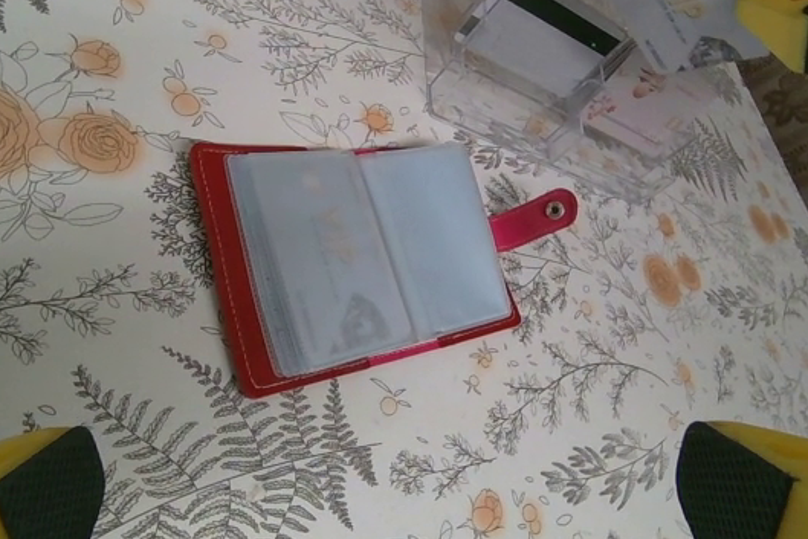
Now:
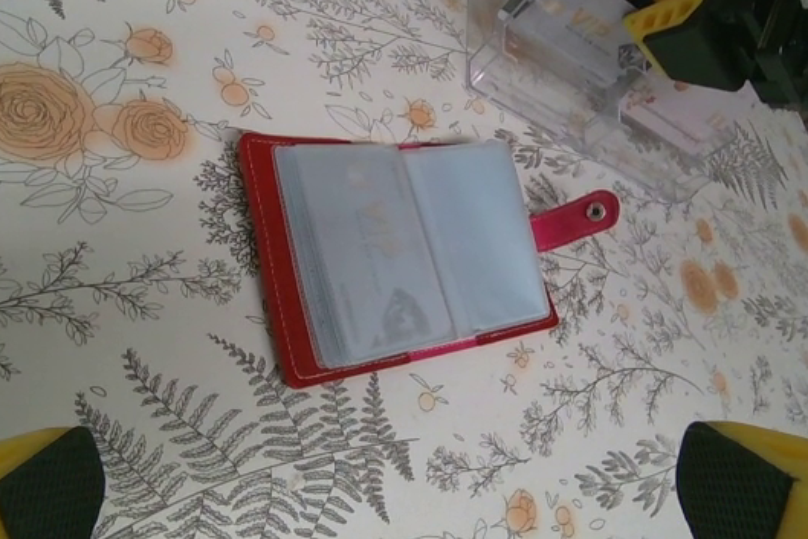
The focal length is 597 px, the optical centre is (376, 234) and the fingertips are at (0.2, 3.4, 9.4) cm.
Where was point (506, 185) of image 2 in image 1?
[465, 186]
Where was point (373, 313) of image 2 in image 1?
[331, 320]
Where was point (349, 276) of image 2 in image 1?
[305, 283]
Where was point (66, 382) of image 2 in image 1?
[13, 402]
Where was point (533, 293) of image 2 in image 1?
[495, 293]
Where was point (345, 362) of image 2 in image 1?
[304, 370]
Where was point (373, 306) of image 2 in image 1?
[331, 312]
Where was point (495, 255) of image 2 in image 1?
[455, 257]
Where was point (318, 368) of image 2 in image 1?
[276, 377]
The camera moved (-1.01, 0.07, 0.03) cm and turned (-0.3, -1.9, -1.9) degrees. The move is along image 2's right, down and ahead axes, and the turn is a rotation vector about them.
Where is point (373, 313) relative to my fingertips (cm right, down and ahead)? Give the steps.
In image 1: (331, 320)
Lens distortion: small
Corrected for the turn = (331, 320) rotated by (0.3, 1.9, 1.9) degrees = (348, 315)
Disparity in x = 348 - 373 = -25 px
Pixels from centre = 348 - 376 = -28 px
Depth = (focal length * move right - pixels from centre * move ahead) / disparity = (597 * (-1.01) - (-28) * 0.03) / (-25) = (-602.97 - (-0.84)) / (-25) = -602.13 / (-25) = 24.1 cm
Right of the camera = (x - centre x) * depth / focal length = (373 - 376) * 24.1 / 597 = -0.1 cm
Down from the camera = (y - centre y) * depth / focal length = (313 - 234) * 24.1 / 597 = 3.2 cm
From the fingertips = (right, down, depth) - fingertips = (-0.1, 3.2, 24.1) - (0.2, 3.4, 9.4) = (-0.3, -0.2, 14.7) cm
Between the fingers? no
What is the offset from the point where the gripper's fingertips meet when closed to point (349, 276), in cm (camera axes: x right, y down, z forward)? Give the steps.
In image 1: (305, 283)
Lens distortion: small
Corrected for the turn = (305, 283) rotated by (0.3, 1.9, 1.9) degrees = (324, 278)
Disparity in x = 324 - 349 = -25 px
Pixels from centre = 324 - 376 = -52 px
Depth = (focal length * move right - pixels from centre * move ahead) / disparity = (597 * (-1.01) - (-52) * 0.03) / (-25) = (-602.97 - (-1.56)) / (-25) = -601.41 / (-25) = 24.1 cm
Right of the camera = (x - centre x) * depth / focal length = (349 - 376) * 24.1 / 597 = -1.1 cm
Down from the camera = (y - centre y) * depth / focal length = (276 - 234) * 24.1 / 597 = 1.7 cm
From the fingertips = (right, down, depth) - fingertips = (-1.1, 1.7, 24.1) - (0.2, 3.4, 9.4) = (-1.3, -1.7, 14.7) cm
Between the fingers? no
